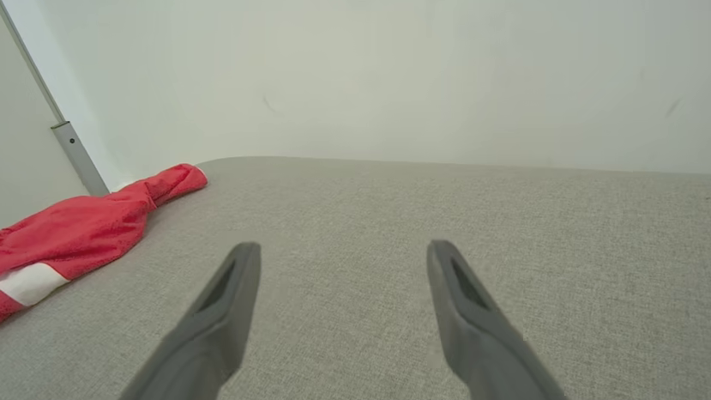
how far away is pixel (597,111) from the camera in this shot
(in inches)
18.9 in.

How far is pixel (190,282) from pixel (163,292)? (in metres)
0.022 m.

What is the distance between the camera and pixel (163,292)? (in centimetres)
30.7 cm.

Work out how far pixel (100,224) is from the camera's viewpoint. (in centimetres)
37.4 cm.

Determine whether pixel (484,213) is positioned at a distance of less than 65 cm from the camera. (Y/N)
Y.

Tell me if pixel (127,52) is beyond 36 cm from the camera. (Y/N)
Y.

